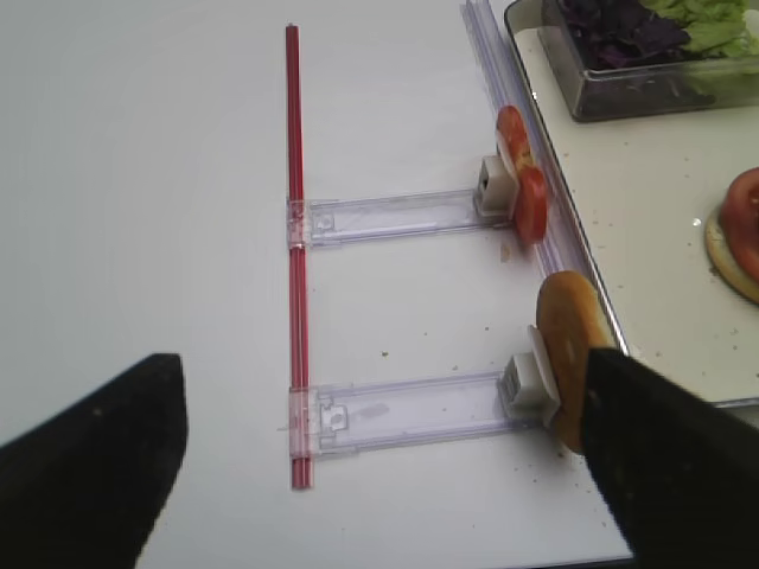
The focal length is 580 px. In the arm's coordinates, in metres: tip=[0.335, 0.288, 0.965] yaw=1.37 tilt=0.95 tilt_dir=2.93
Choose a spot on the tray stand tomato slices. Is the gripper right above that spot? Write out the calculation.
Tray stand tomato slices: pixel (522, 190)
Spot straight below the gripper: (380, 538)
Gap right in the picture ~ 0.089 m
Gap up in the picture ~ 0.183 m
Picture right, in the arm's axes = (cos(yaw), sin(yaw)) = (cos(1.37), sin(1.37)) = (0.199, 0.980)
Picture up, in the arm's axes = (-sin(yaw), cos(yaw)) = (-0.980, 0.199)
Move = gap right * picture right + gap up * picture up = 0.089 * (0.199, 0.980) + 0.183 * (-0.980, 0.199) = (-0.162, 0.124) m
Target = tip + move = (0.335, 0.288) + (-0.162, 0.124) = (0.173, 0.412) m
Length of the move = sqrt((-0.162)**2 + 0.124**2) = 0.204 m
Lined up (within 0.02 m)? 0.204 >= 0.02, so no
